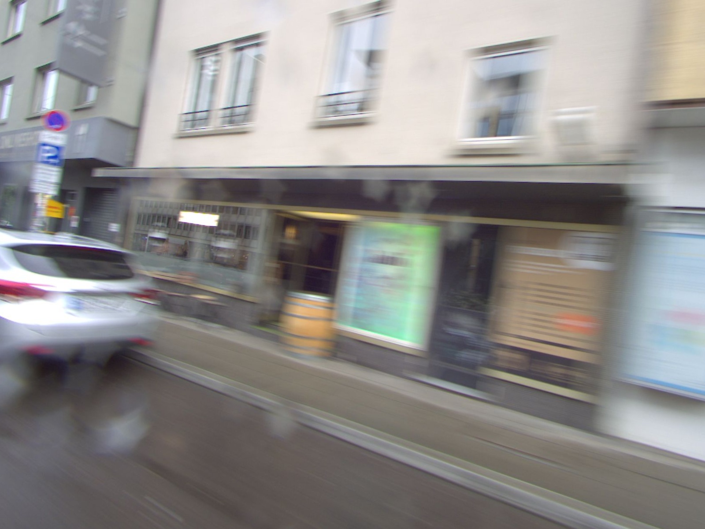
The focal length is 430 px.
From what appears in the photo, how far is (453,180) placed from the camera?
515 cm

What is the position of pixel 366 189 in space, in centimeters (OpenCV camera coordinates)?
(22, -108, 657)

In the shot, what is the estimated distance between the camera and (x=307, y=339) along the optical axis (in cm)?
645

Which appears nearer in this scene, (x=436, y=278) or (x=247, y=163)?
(x=436, y=278)

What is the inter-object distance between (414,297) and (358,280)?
1.04m

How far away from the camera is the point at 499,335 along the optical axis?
5.38m

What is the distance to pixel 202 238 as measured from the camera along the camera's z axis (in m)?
9.64

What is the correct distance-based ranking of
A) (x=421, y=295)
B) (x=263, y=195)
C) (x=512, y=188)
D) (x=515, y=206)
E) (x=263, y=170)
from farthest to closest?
(x=263, y=195), (x=263, y=170), (x=421, y=295), (x=515, y=206), (x=512, y=188)

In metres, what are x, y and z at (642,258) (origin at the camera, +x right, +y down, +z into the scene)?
(3.22, -0.07, 4.66)

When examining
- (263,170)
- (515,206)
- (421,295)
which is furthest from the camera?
(263,170)

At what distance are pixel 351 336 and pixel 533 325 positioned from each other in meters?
2.82

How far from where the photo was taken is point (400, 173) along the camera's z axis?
18.4 feet

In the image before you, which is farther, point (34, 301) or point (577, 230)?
point (577, 230)

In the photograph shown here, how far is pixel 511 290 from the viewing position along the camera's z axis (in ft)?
17.6

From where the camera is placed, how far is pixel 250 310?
827cm

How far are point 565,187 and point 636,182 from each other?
26.6 inches

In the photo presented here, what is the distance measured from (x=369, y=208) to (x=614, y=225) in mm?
3443

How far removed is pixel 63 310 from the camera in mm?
4398

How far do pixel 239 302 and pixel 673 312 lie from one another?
22.5 ft

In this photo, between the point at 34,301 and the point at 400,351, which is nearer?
the point at 34,301

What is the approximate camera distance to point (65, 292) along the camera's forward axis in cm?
442

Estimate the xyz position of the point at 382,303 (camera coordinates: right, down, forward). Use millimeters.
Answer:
(453, 571, 6472)

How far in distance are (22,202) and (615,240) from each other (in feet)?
59.9
